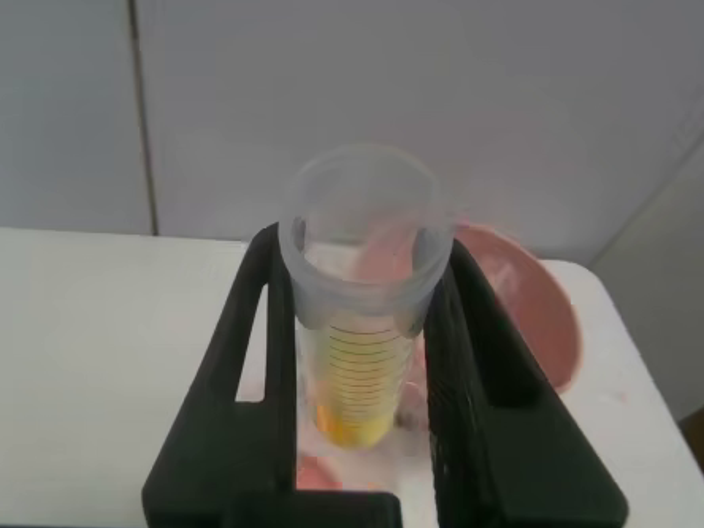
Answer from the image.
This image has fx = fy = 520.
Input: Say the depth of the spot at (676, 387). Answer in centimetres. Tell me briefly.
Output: That's 73.6 centimetres.
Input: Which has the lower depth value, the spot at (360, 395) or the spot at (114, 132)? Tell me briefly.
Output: Going with the spot at (360, 395).
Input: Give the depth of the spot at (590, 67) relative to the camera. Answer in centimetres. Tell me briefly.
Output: 33.5 centimetres or so.
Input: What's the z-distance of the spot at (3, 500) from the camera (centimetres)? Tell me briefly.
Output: Approximately 26.4 centimetres.
